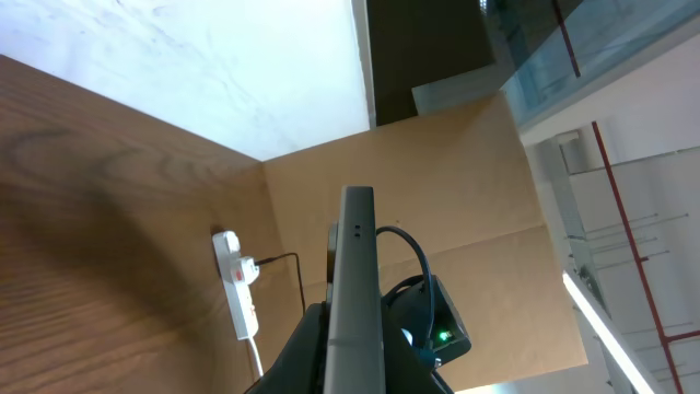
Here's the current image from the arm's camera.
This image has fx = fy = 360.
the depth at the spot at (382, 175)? 43 inches
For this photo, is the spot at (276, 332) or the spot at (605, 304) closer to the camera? the spot at (276, 332)
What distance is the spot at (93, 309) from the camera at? 15 inches
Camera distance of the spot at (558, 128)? 114 inches
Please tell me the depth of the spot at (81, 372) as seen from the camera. 14 inches
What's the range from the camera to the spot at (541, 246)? 40 inches
